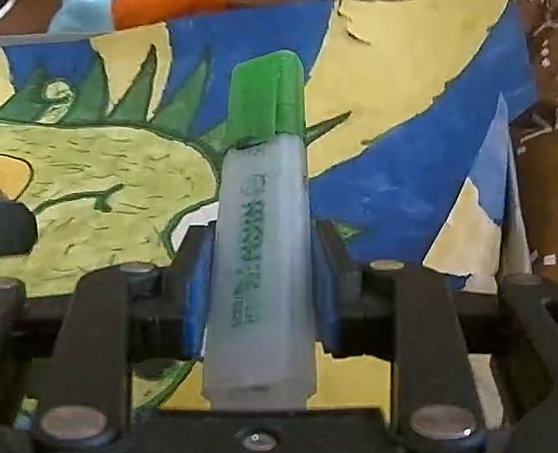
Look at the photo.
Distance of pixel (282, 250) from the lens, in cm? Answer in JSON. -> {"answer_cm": 13.7}
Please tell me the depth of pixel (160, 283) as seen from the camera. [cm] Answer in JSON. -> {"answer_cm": 11.0}
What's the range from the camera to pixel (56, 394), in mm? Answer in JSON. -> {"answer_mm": 67}
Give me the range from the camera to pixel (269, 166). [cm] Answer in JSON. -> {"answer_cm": 15.6}
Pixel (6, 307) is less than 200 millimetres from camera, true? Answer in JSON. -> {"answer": true}
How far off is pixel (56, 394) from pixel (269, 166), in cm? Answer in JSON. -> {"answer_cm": 9.8}
